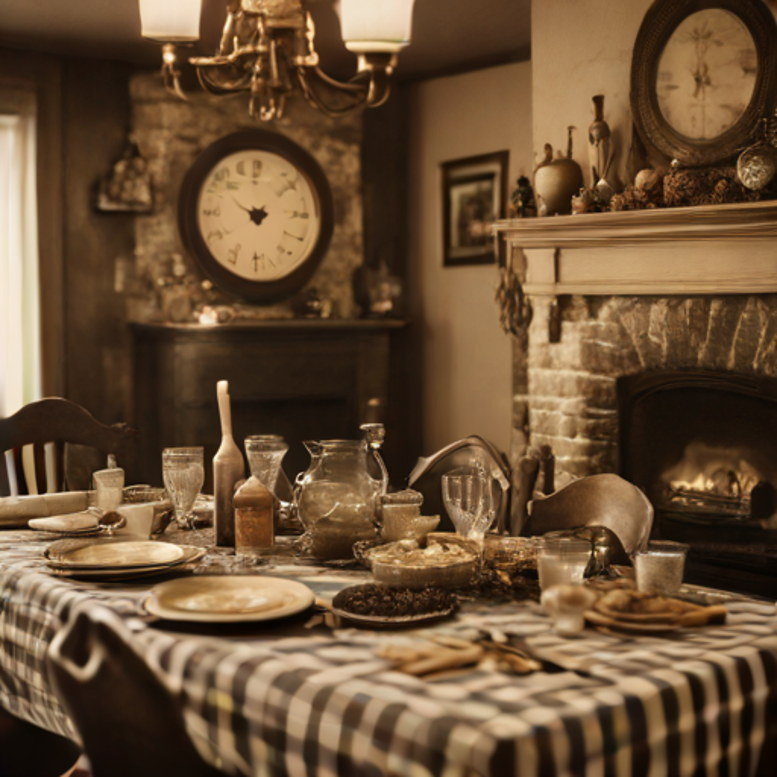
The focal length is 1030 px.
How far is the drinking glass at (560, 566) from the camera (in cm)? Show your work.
Edges: (544, 536), (544, 589)
Real size ≈ 8.6 cm
Size in the image = 589 - 536 = 53 px
Distance from the camera = focal length * real size / size in the image = 1030 * 8.6 / 53 = 167.1 cm
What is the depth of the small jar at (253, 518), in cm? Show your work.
Edges: (253, 474), (254, 552)
Real size ≈ 15.5 cm
Size in the image = sqrt((254 - 253)^2 + (552 - 474)^2) = 78 px
Distance from the camera = focal length * real size / size in the image = 1030 * 15.5 / 78 = 204.7 cm
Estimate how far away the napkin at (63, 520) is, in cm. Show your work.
Edges: (30, 527), (99, 516)
Real size ≈ 15.2 cm
Size in the image = sqrt((99 - 30)^2 + (527 - 516)^2) = 70 px
Distance from the camera = focal length * real size / size in the image = 1030 * 15.2 / 70 = 223.7 cm
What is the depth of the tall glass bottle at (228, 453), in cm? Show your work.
Edges: (227, 381), (226, 546)
Real size ≈ 34.8 cm
Size in the image = sqrt((227 - 226)^2 + (546 - 381)^2) = 165 px
Distance from the camera = focal length * real size / size in the image = 1030 * 34.8 / 165 = 217.2 cm
